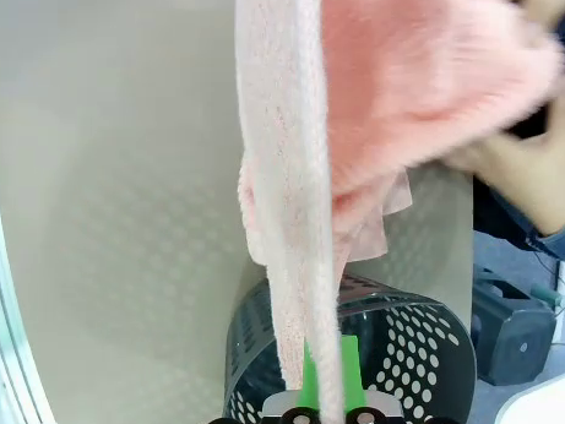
<question>Is point (465, 297) or point (217, 256) the nearer one? Answer in a sentence.</question>
<answer>Point (465, 297) and point (217, 256) differ in depth, and the closer of them is point (217, 256).</answer>
<question>In the actual world, point (494, 322) is how far from point (217, 256)? Answer in a sentence.</question>
<answer>In the real scene, point (494, 322) and point (217, 256) are separated by 1.077 meters, point to point.</answer>
<question>Can you tell how far point (473, 305) is from the camera? Answer in a sentence.</question>
<answer>The distance from the camera to point (473, 305) is 1.333 meters.</answer>
<question>What is the distance between the camera and point (99, 9)? Answer in a sentence.</question>
<answer>The depth of point (99, 9) is 0.434 meters.</answer>
